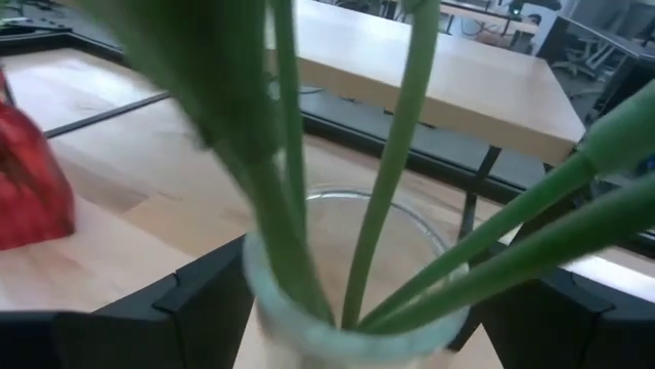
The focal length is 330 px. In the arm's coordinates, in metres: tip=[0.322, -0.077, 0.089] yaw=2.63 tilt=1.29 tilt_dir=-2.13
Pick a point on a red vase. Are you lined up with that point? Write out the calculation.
Red vase: at (37, 216)
Spot straight below the gripper: below the image
Gap right in the image: about -0.184 m
Gap up in the image: about 0.079 m
Image right, in the arm's axes = (cos(yaw), sin(yaw)) = (cos(2.63), sin(2.63)) = (-0.872, 0.490)
Image up, in the arm's axes = (-sin(yaw), cos(yaw)) = (-0.490, -0.872)
Move = gap right * image right + gap up * image up = -0.184 * (-0.872, 0.490) + 0.079 * (-0.490, -0.872) = (0.122, -0.159) m
New position = tip + move = (0.322, -0.077) + (0.122, -0.159) = (0.444, -0.236) m
Length of the move = sqrt(0.122^2 + (-0.159)^2) = 0.200 m
Lined up (within 0.02 m)? 0.200 >= 0.02, so no
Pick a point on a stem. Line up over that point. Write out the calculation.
Stem: at (619, 214)
Spot straight below the gripper: below the image
Gap right in the image: about 0.013 m
Gap up in the image: about -0.048 m (measured in the arm's xy plane; from this camera angle, the point appears above the landing spot)
Image right, in the arm's axes = (cos(yaw), sin(yaw)) = (cos(2.63), sin(2.63)) = (-0.872, 0.490)
Image up, in the arm's axes = (-sin(yaw), cos(yaw)) = (-0.490, -0.872)
Move = gap right * image right + gap up * image up = 0.013 * (-0.872, 0.490) + (-0.048) * (-0.490, -0.872) = (0.012, 0.048) m
New position = tip + move = (0.322, -0.077) + (0.012, 0.048) = (0.334, -0.029) m
Length of the move = sqrt(0.012^2 + 0.048^2) = 0.049 m
Lined up to begin with (within 0.02 m)? 0.049 >= 0.02, so no
